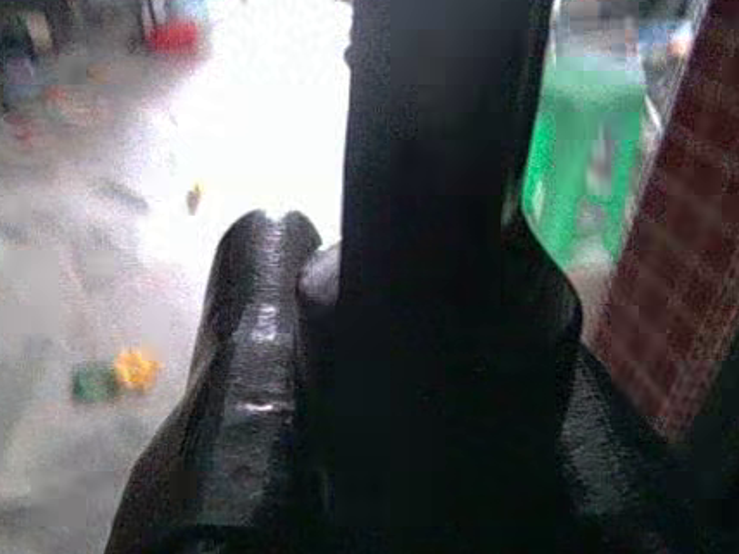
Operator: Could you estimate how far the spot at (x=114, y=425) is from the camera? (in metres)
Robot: approximately 0.935 m
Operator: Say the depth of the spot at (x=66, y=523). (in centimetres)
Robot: approximately 82.1 cm
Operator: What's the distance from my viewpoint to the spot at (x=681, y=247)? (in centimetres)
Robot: approximately 58.4 cm
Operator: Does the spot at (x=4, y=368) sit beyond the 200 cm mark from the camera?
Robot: nope
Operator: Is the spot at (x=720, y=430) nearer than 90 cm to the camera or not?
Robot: yep
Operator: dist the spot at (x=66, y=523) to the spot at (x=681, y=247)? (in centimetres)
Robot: approximately 73.5 cm
